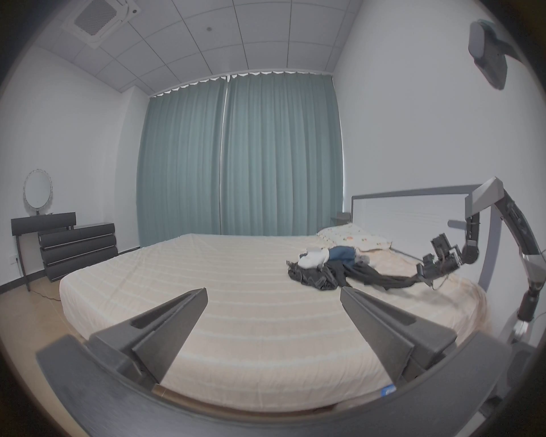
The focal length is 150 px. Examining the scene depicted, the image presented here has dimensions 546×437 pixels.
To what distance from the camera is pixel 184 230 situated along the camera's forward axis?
2034 mm

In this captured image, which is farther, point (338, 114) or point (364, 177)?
point (338, 114)

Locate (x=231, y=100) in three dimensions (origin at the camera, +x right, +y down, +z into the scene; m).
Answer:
(-0.617, -1.793, 1.825)

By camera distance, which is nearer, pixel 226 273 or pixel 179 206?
pixel 226 273

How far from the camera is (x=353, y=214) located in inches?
62.19

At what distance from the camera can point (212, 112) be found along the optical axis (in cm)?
185.0

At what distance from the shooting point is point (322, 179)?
1.929 meters

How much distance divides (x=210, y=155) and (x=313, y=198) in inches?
61.69

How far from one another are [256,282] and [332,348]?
419 millimetres

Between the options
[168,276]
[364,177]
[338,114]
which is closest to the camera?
[168,276]

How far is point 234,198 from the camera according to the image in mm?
1971

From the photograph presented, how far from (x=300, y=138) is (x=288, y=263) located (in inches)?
70.20

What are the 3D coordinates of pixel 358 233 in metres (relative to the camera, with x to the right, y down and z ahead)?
(0.750, 0.132, 1.180)

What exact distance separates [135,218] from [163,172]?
99.7 centimetres

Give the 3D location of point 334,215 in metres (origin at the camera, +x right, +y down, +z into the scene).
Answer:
(0.873, -0.040, 1.993)

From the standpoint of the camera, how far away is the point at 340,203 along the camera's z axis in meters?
1.956

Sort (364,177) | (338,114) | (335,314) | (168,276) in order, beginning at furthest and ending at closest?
(338,114) → (364,177) → (168,276) → (335,314)

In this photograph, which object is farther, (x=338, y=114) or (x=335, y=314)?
(x=338, y=114)

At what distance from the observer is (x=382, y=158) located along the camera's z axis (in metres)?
1.036

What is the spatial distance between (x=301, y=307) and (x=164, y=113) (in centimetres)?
321.4

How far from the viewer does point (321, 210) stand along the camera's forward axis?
6.490ft

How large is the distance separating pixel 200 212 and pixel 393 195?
2.221 metres

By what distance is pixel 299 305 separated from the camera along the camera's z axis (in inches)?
18.53
